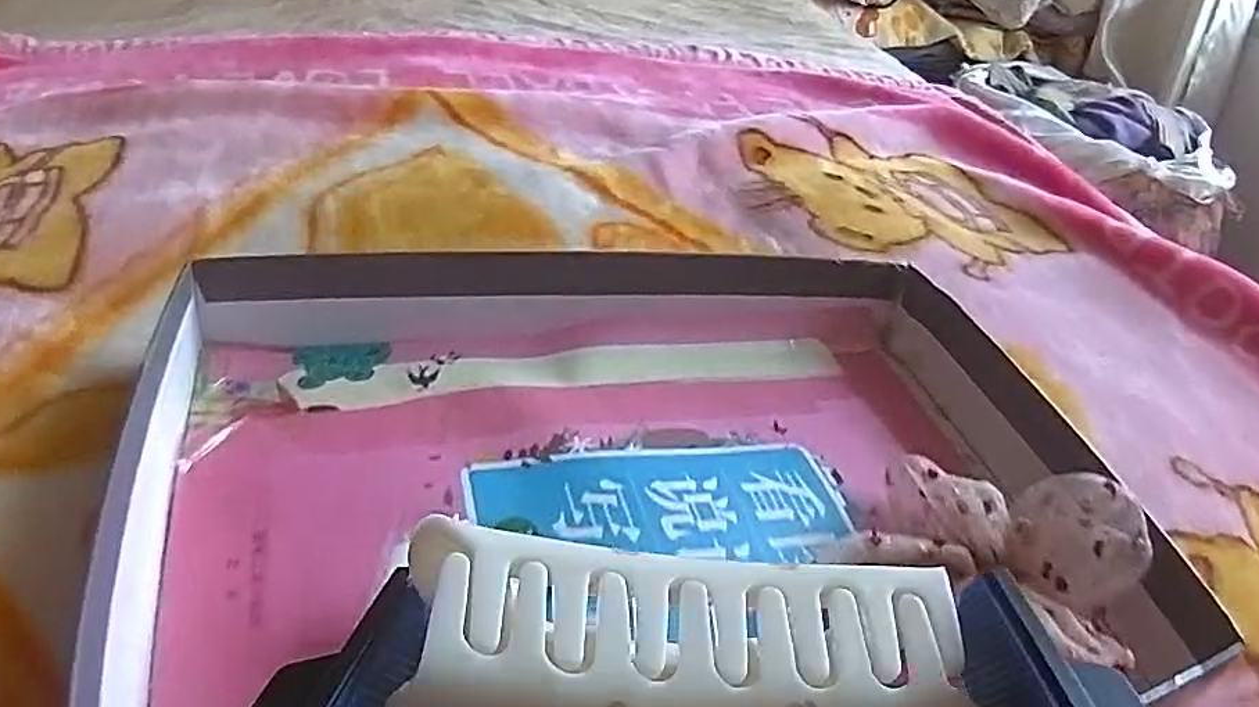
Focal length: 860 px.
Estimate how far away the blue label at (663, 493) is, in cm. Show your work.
Real size ≈ 12.8 cm
Endpoints: (462, 478), (847, 508)
Apparent size = sqrt((847 - 462)^2 + (508 - 478)^2) = 386 px
Distance from the camera = focal length * real size / apparent size = 860 * 12.8 / 386 = 28.5 cm
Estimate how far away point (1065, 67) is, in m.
1.683
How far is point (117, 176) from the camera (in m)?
0.370
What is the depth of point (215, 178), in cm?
39.0
